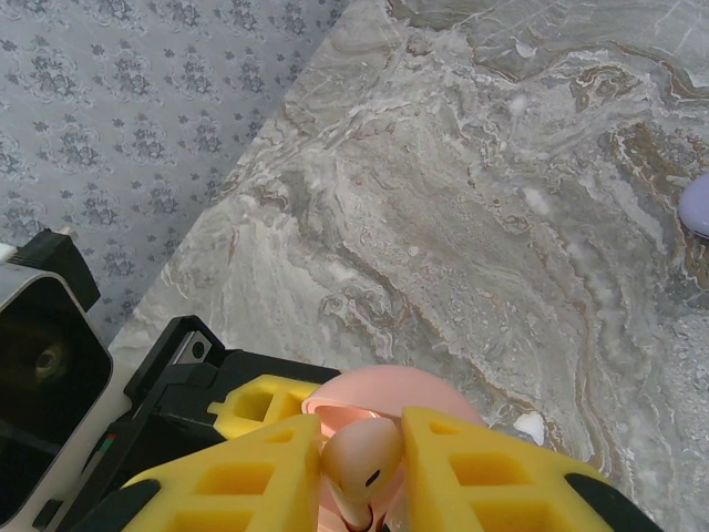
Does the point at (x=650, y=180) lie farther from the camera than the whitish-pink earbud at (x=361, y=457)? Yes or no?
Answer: yes
